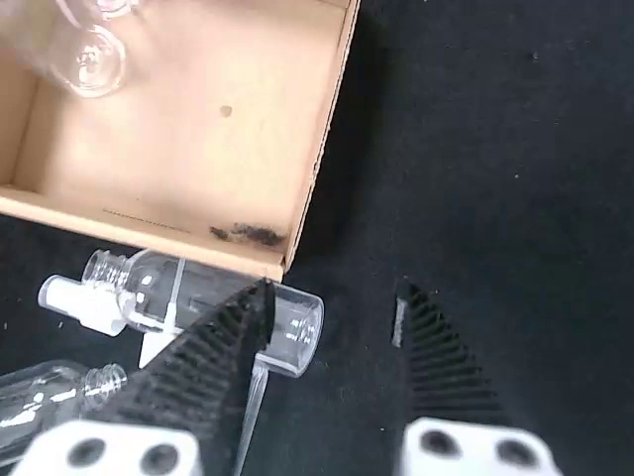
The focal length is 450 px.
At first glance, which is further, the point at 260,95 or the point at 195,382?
the point at 260,95

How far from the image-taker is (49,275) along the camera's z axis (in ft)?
0.75

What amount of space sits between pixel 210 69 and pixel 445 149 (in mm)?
128

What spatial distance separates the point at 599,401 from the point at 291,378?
0.17 metres

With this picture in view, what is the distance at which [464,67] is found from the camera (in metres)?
0.23

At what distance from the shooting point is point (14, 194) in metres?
0.20

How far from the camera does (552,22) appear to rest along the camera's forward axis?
0.777ft

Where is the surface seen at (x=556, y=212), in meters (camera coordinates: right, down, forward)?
(0.125, -0.014, 0.244)

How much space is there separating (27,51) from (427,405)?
0.781ft

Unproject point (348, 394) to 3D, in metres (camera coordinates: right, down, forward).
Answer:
(0.012, 0.084, 0.243)

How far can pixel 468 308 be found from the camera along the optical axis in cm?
24.4

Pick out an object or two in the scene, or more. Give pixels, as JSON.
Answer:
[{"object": "cardboard box", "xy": [150, 220]}]

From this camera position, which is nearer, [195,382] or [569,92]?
[195,382]

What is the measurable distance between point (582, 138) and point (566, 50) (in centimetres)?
4.8

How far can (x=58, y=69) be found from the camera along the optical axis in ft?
0.72

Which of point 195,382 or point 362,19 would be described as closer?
point 195,382

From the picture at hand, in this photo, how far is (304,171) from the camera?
0.23 meters

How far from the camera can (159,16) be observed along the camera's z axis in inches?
8.71
